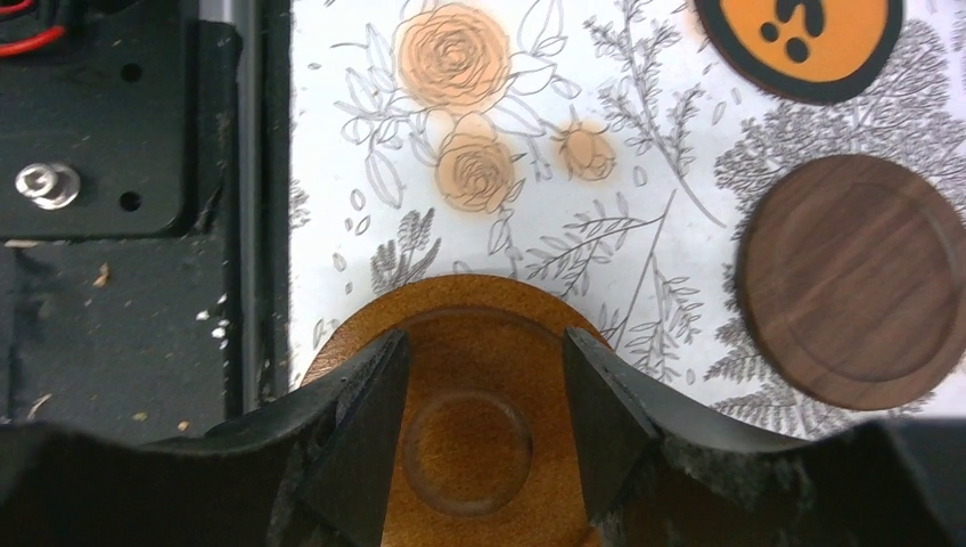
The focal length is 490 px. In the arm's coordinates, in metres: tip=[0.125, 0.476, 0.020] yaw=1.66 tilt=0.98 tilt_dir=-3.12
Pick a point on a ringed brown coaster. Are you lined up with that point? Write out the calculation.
Ringed brown coaster: at (853, 250)
Where the gripper would land, going straight down: (484, 339)
Error right in the picture: about 0.131 m
Error up in the picture: about 0.029 m
Picture right, in the arm's axes = (cos(yaw), sin(yaw)) = (cos(1.66), sin(1.66)) = (-0.089, 0.996)
Picture up, in the arm's axes = (-sin(yaw), cos(yaw)) = (-0.996, -0.089)
Move = error right * picture right + error up * picture up = 0.131 * (-0.089, 0.996) + 0.029 * (-0.996, -0.089) = (-0.041, 0.128) m
New position = tip + move = (0.125, 0.476) + (-0.041, 0.128) = (0.084, 0.604) m
Distance to move = sqrt((-0.041)^2 + 0.128^2) = 0.134 m
Lined up (within 0.02 m)? 0.134 >= 0.02, so no
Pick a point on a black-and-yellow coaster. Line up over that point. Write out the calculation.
Black-and-yellow coaster: at (807, 46)
Where the gripper would land, going straight down: (484, 339)
Error right in the picture: about 0.121 m
Error up in the picture: about 0.106 m
Picture right, in the arm's axes = (cos(yaw), sin(yaw)) = (cos(1.66), sin(1.66)) = (-0.089, 0.996)
Picture up, in the arm's axes = (-sin(yaw), cos(yaw)) = (-0.996, -0.089)
Move = error right * picture right + error up * picture up = 0.121 * (-0.089, 0.996) + 0.106 * (-0.996, -0.089) = (-0.116, 0.111) m
New position = tip + move = (0.125, 0.476) + (-0.116, 0.111) = (0.009, 0.587) m
Distance to move = sqrt((-0.116)^2 + 0.111^2) = 0.161 m
Lined up already (within 0.02 m)? 0.161 >= 0.02, so no
